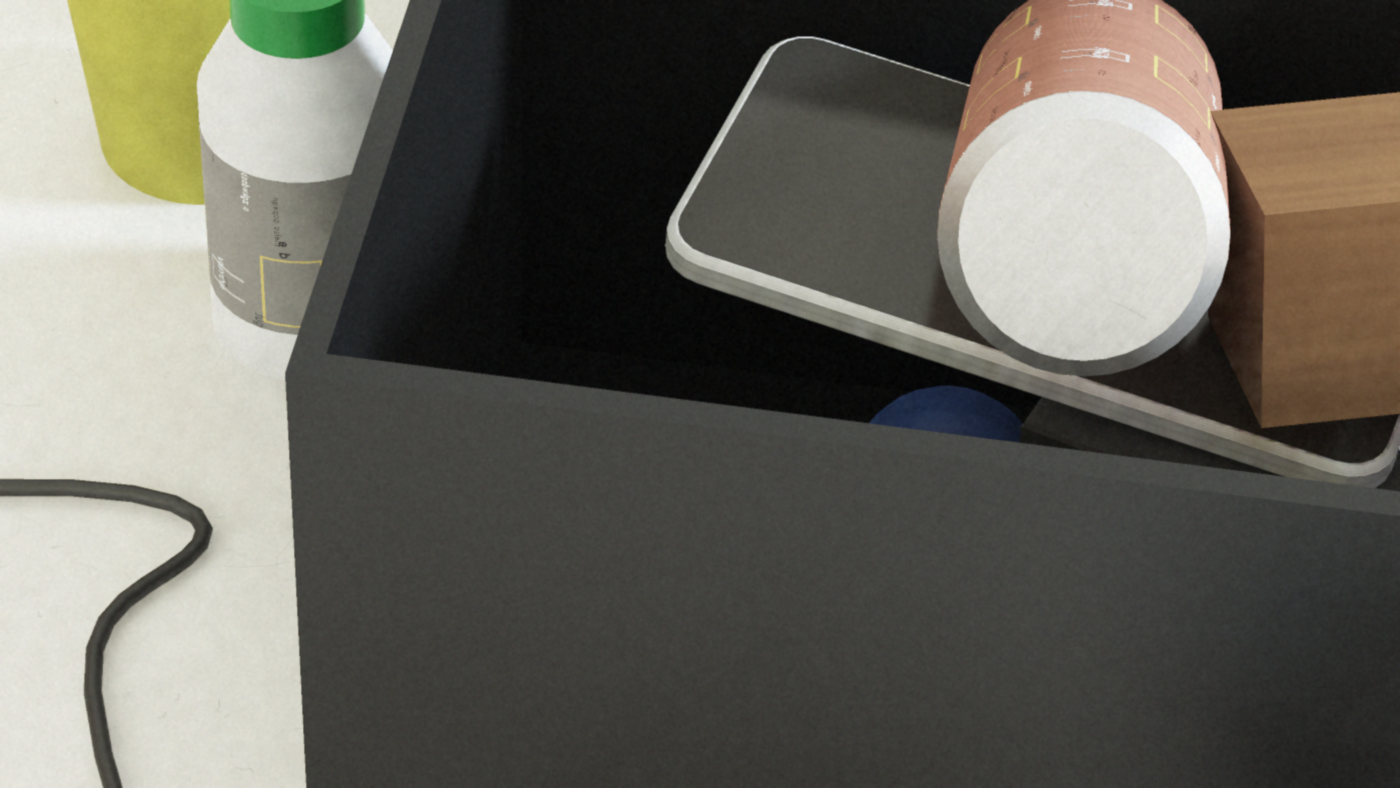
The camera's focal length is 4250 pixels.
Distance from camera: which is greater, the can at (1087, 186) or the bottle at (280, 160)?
The bottle is deeper.

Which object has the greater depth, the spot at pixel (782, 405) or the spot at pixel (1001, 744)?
Farther: the spot at pixel (782, 405)

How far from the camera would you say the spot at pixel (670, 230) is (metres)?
The spot at pixel (670, 230) sits about 0.850 m away.

